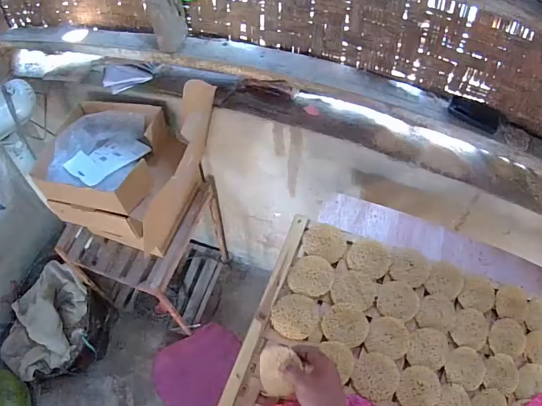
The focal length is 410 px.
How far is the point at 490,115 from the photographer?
2.463 ft

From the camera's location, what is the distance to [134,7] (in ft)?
2.859

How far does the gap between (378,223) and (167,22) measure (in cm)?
60.1

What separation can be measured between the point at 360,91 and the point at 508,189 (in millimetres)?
386

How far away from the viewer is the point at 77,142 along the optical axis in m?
0.932

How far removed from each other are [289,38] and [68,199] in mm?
622

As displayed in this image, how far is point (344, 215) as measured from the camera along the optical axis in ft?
2.653

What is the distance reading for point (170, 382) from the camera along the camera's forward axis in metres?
1.209

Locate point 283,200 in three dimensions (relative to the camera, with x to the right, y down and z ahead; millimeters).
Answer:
(34, -6, 1112)

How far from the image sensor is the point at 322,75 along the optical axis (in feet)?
2.647

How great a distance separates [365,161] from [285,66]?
0.867ft

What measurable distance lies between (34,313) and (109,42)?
0.925 meters

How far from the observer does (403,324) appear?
25.95 inches

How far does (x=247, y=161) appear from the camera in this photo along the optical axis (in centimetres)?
103.8

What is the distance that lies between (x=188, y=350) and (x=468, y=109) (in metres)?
1.083

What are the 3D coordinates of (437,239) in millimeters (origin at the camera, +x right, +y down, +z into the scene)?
(336, 66, 777)

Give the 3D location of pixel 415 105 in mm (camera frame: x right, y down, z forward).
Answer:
(284, -199, 765)

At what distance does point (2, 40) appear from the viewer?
926mm
